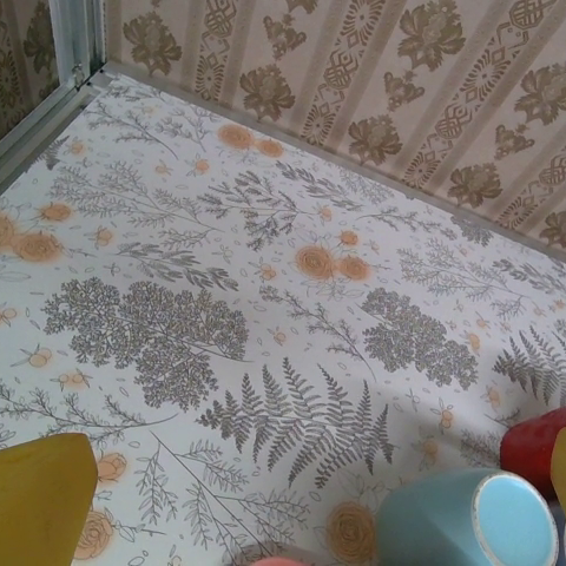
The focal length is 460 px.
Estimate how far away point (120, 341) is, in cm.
35.0
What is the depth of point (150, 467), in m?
0.310
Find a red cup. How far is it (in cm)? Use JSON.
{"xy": [528, 441], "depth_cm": 38.0}
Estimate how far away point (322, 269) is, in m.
0.454
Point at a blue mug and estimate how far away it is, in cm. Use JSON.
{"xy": [473, 515], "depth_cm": 25.5}
